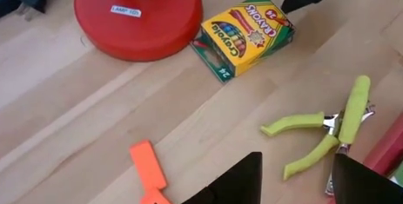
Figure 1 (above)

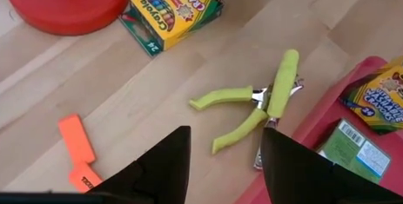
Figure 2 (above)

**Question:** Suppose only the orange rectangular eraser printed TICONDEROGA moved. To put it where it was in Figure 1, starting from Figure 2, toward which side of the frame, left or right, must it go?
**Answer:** Right.

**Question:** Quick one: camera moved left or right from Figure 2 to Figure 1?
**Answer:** Left.

